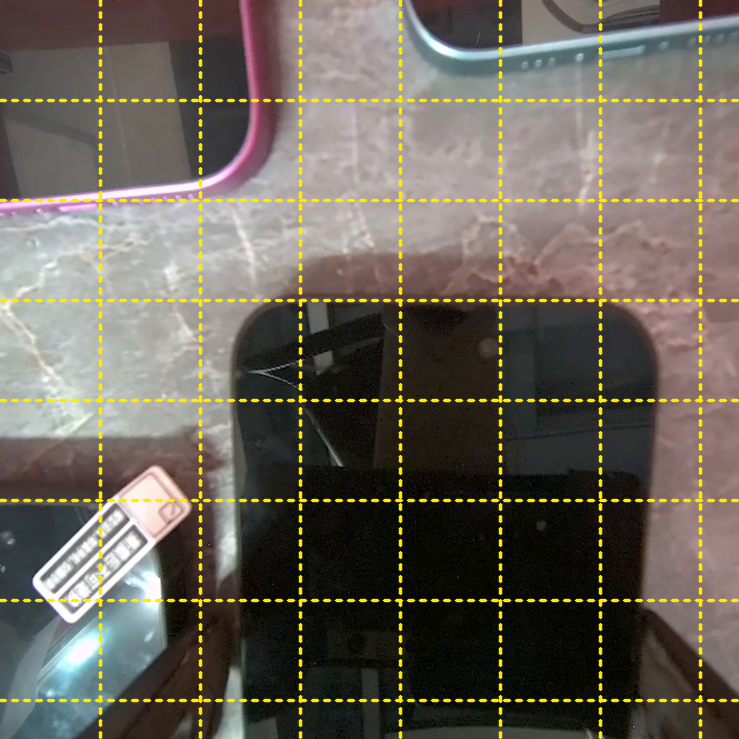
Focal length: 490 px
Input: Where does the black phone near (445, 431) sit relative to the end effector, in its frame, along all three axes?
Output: 0.6 centimeters right / 4.0 centimeters up / 0.9 centimeters forward
